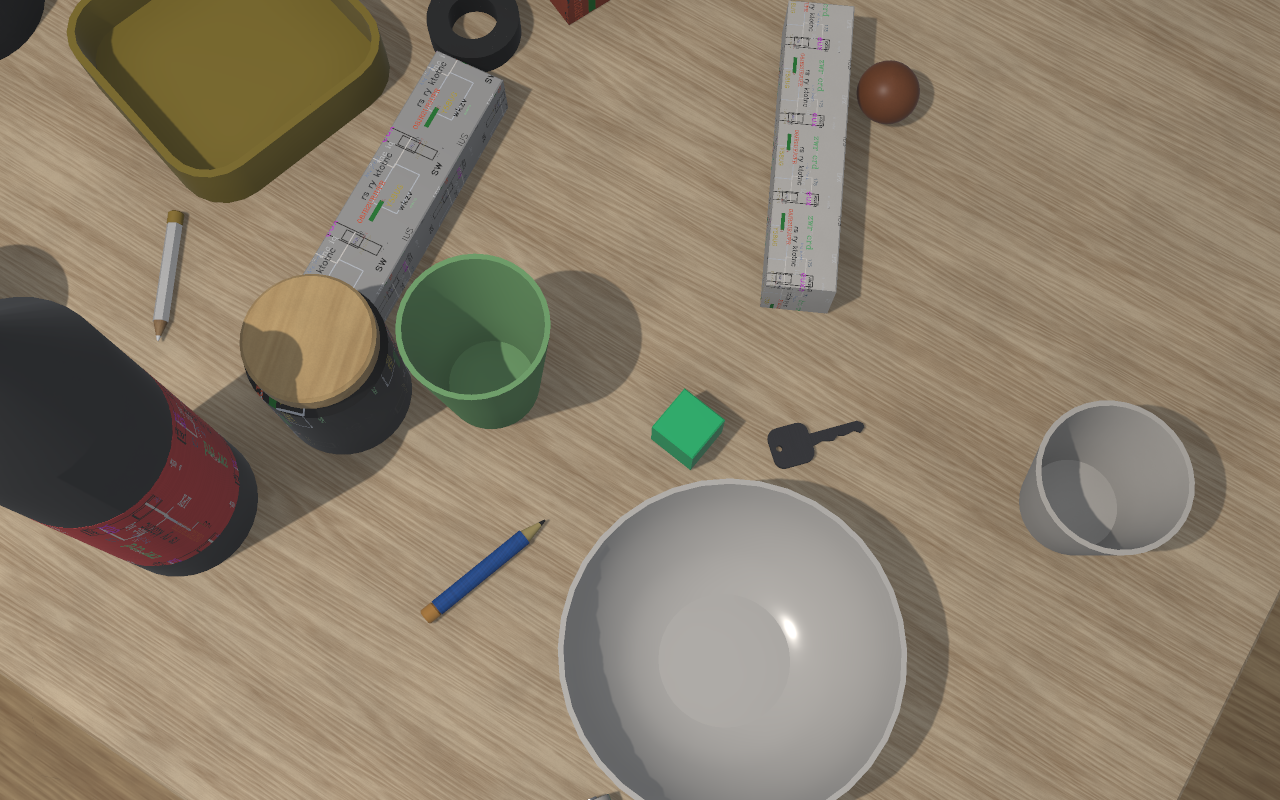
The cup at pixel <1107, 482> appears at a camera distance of eighty centimetres.
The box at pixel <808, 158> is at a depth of eighty-one centimetres.
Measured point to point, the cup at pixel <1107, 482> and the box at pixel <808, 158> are twenty-seven centimetres apart.
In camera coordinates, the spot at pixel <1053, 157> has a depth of eighty-six centimetres.
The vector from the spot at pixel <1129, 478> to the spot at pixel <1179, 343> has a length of eleven centimetres.
